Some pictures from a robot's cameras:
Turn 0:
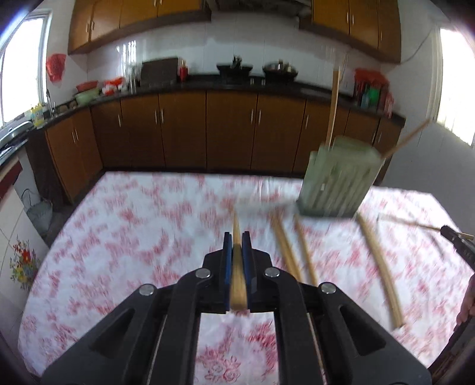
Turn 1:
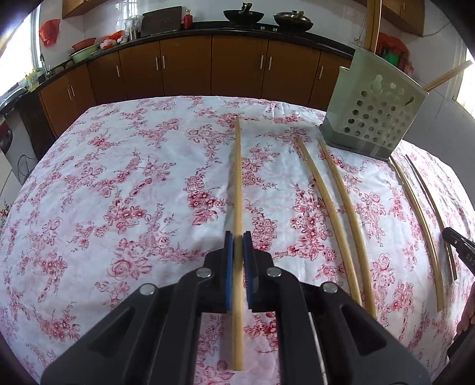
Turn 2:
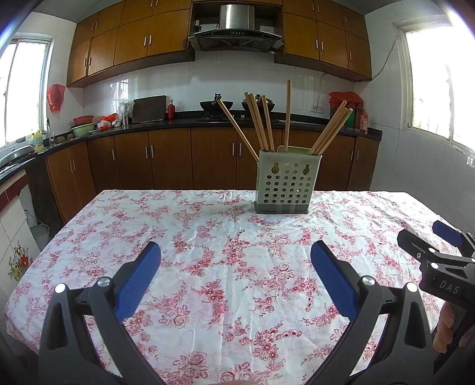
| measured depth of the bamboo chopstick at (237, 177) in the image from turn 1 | 7 inches |
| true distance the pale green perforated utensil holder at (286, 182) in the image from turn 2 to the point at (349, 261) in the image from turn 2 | 8 inches |
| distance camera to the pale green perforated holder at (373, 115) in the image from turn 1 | 7 inches |
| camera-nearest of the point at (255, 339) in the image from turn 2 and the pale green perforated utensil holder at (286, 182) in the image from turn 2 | The point at (255, 339) in the image from turn 2 |
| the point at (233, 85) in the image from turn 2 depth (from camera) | 68 inches |
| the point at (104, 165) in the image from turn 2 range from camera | 57 inches |
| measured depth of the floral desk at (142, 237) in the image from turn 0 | 10 inches |
